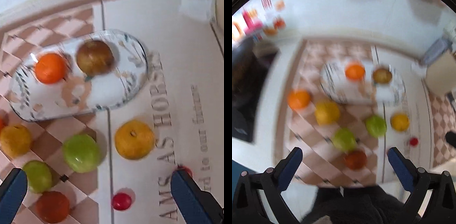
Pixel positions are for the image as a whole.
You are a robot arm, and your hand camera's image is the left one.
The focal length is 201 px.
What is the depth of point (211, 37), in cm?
32.0
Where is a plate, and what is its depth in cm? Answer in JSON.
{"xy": [125, 87], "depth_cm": 33.3}
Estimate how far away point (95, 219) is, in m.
0.29
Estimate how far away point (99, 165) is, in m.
0.32
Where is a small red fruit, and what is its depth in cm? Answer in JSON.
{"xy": [121, 200], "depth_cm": 27.3}
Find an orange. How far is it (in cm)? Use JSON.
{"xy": [50, 68], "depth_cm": 33.9}
